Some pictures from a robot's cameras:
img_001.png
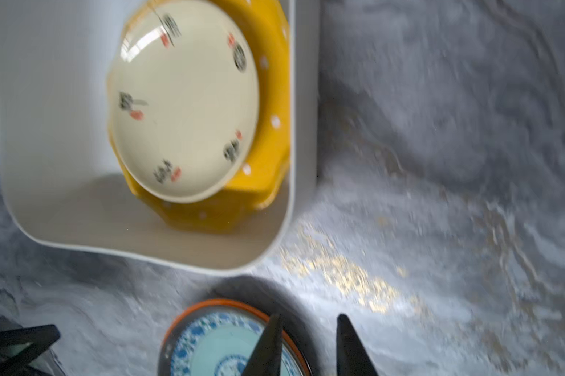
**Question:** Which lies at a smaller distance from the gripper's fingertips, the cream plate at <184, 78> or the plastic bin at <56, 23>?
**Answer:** The cream plate

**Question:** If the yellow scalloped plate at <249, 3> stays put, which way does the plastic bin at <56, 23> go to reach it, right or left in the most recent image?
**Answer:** Right

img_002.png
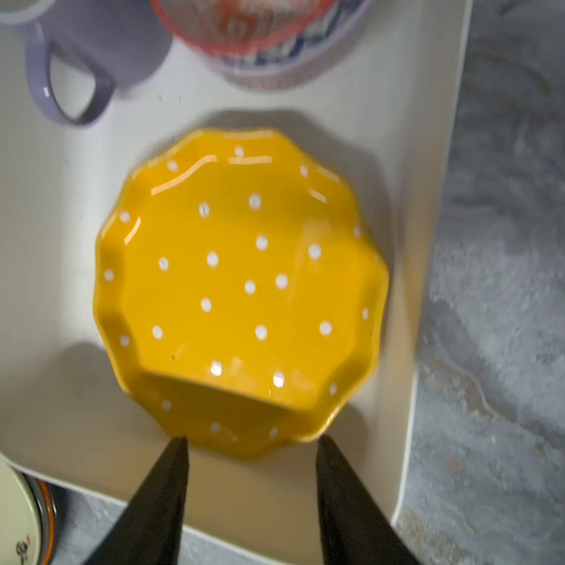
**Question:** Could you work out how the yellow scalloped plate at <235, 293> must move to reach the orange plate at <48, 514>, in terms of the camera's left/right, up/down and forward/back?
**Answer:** 15.9 centimeters to the left, 17.7 centimeters down, 5.1 centimeters forward

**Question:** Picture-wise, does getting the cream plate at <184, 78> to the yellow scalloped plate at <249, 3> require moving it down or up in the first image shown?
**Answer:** Up

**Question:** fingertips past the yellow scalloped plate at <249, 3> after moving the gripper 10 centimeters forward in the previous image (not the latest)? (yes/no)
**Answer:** No

